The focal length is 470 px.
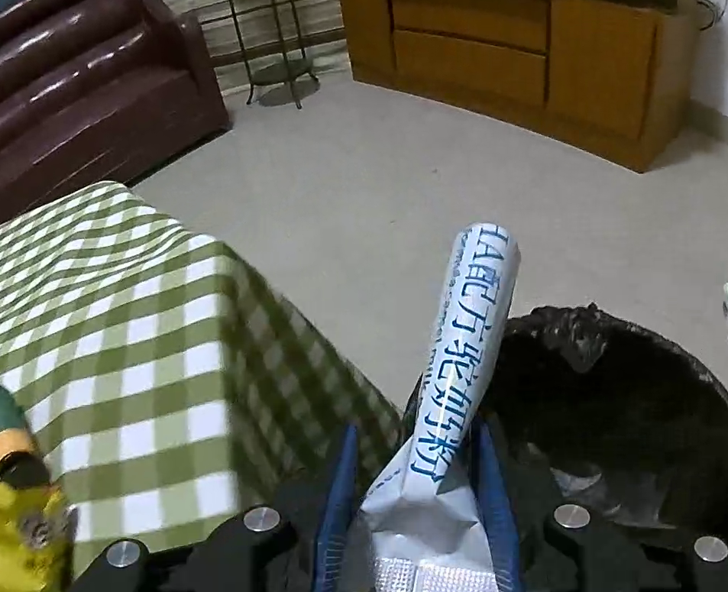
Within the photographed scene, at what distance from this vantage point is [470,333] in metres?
0.11

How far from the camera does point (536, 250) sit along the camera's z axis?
40.98 inches

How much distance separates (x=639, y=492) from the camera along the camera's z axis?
0.863 ft

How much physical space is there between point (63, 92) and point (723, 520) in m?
2.32

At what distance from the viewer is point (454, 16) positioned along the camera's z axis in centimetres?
135.7

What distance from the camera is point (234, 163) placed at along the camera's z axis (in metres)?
1.63

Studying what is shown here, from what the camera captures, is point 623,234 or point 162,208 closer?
point 623,234

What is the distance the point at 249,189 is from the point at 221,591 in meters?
1.50

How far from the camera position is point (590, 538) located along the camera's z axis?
63 millimetres

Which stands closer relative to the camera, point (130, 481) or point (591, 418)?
point (130, 481)

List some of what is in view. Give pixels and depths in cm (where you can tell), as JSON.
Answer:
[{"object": "silver sachet", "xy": [453, 402], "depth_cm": 10.3}, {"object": "dark sofa", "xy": [25, 98]}, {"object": "wooden cabinet", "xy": [523, 37], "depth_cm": 121.3}, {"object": "green checked cloth", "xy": [101, 350], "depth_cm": 18.4}, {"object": "plant stand", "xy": [281, 72], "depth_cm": 195.5}, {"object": "black bag", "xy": [622, 411], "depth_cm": 29.8}]

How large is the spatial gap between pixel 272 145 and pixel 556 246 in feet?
3.66

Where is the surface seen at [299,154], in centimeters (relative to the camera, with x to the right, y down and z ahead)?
(-22.9, -48.9, 156.8)

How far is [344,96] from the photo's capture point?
1893mm

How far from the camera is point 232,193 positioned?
1469 mm

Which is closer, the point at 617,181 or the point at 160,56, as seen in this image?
the point at 617,181

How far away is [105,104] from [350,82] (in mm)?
1098

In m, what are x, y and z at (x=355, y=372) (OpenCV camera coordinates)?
(-0.007, 0.059, 0.358)
